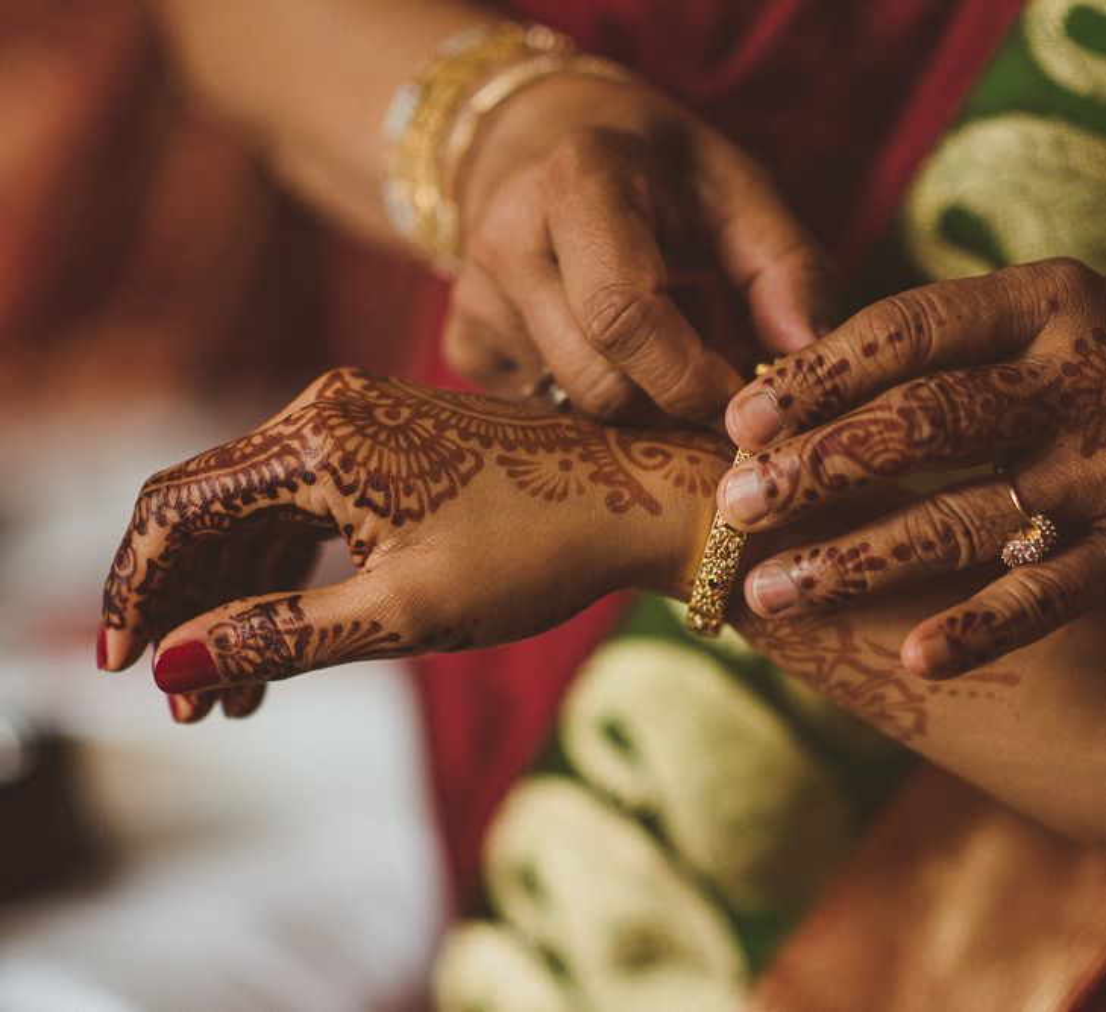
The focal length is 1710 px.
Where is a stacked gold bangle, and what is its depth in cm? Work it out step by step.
Position in the image: (457, 120)
Edges: (393, 223), (533, 26)
Size in pixels = √((533 - 393)² + (223 - 26)²) = 242 px
Physical size ≈ 6.7 cm
Distance from the camera = focal length · physical size / size in pixels = 1710 · 6.7 / 242 = 47.3 cm
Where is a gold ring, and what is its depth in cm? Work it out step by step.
Position in the image: (1027, 531)
Edges: (1005, 469), (1033, 562)
Size in pixels = √((1033 - 1005)² + (562 - 469)²) = 97 px
Physical size ≈ 1.8 cm
Distance from the camera = focal length · physical size / size in pixels = 1710 · 1.8 / 97 = 31.7 cm
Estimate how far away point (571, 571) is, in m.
0.344
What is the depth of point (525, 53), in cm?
46.0
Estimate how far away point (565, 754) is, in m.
0.479
